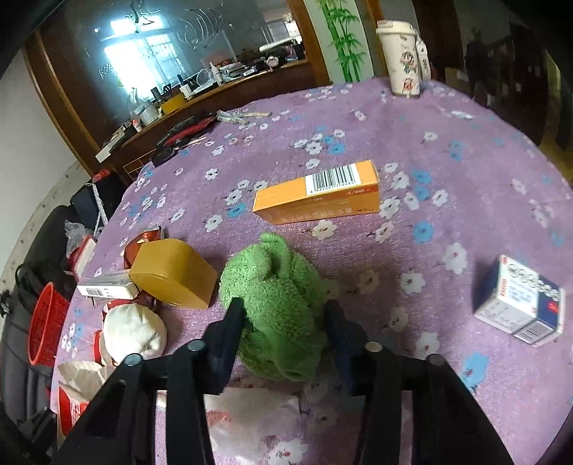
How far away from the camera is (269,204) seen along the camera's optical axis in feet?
0.575

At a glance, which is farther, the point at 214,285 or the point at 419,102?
the point at 419,102

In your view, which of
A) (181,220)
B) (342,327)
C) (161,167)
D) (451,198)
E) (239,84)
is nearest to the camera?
(342,327)

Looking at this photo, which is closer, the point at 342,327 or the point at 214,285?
the point at 342,327

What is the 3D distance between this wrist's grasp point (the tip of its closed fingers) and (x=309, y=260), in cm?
5.7

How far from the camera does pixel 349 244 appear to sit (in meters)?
0.172

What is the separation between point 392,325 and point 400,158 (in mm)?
191

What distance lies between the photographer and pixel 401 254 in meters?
0.150

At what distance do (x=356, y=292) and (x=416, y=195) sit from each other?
0.114 meters

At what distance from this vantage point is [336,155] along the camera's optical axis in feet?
0.845

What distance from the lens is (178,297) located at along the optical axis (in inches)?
6.37

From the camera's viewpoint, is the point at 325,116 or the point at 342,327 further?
the point at 325,116

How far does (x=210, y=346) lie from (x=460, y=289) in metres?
0.158

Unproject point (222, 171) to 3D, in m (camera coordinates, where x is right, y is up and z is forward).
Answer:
(-0.093, 0.118, 0.318)

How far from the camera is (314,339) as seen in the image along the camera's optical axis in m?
0.104

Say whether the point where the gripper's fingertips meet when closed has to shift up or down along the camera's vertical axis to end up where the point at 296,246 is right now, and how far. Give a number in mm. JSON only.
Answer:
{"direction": "up", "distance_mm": 37}

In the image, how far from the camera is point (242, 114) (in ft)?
1.607

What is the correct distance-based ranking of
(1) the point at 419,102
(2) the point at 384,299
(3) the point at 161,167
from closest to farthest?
(2) the point at 384,299
(1) the point at 419,102
(3) the point at 161,167

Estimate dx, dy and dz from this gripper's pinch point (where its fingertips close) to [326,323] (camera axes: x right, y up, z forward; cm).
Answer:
(2.0, -0.1, -2.7)

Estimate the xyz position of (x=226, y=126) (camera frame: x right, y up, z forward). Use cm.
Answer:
(-13.9, 29.9, 47.7)

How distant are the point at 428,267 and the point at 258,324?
0.125 metres

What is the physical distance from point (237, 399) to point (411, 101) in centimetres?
52.1

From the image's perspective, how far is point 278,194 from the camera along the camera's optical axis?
0.577 ft

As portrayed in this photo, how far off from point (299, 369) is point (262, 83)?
79.5 cm

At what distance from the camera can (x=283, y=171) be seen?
268 mm

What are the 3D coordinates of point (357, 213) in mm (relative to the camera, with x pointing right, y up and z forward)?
(67, 30, 185)

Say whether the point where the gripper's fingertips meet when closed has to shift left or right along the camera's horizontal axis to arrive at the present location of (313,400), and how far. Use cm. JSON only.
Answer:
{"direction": "right", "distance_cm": 1.8}
